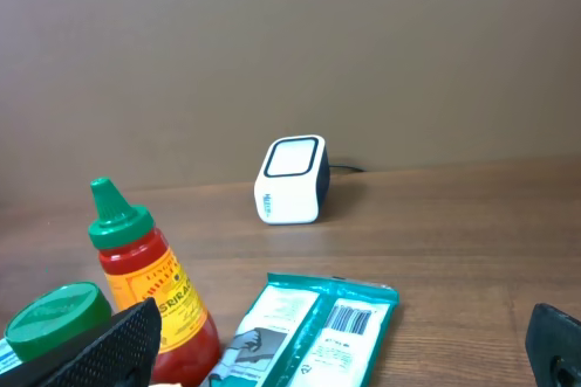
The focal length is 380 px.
Moving straight along its axis, the tool tip reaches the level of the sauce bottle at <149, 283> after 5.5 inches.
I need to move sideways to line up with the sauce bottle at <149, 283>, and the move is 5.4 inches left.
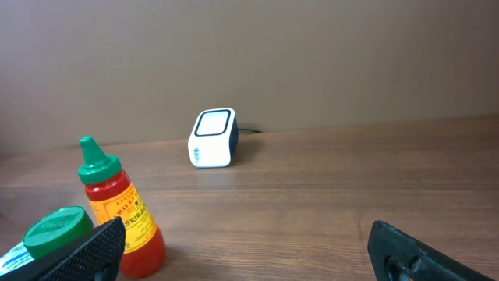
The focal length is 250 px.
Moving straight along its axis, the tool tip reaches the level of the bottle at <118, 204> after 5.5 inches.
I need to move sideways to line up with the bottle at <118, 204>, and the move is 5.4 inches left.
